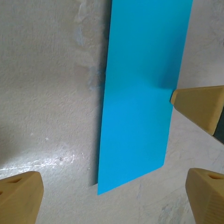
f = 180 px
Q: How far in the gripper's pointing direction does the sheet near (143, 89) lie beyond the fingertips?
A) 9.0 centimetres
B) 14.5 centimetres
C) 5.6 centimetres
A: A
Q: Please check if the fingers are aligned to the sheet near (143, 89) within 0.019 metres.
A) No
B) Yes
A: A
